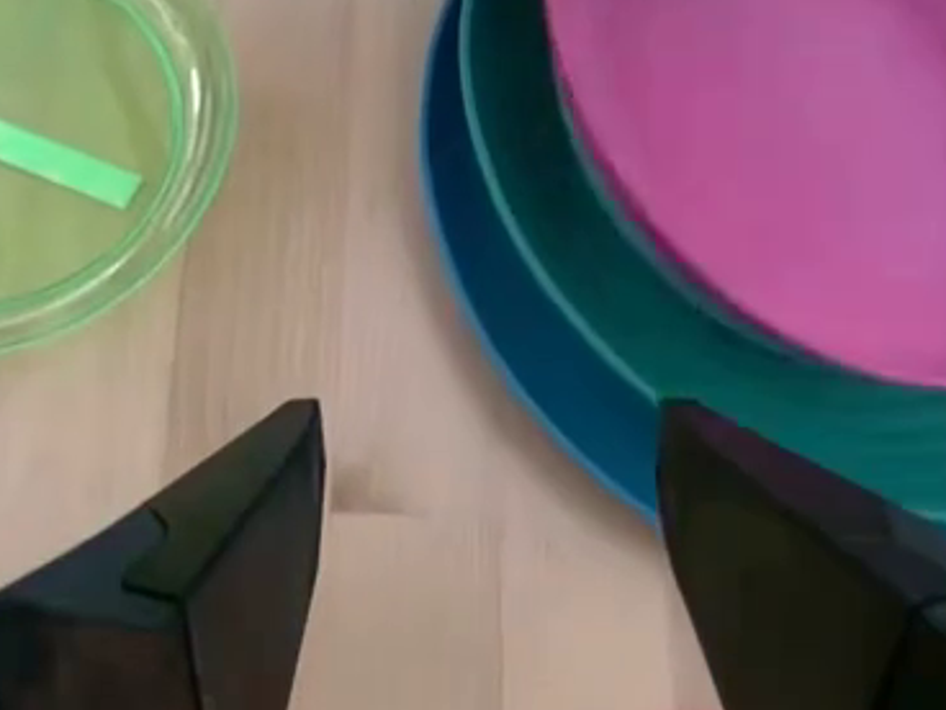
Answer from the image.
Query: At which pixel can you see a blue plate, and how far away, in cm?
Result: (512, 379), 22.8 centimetres
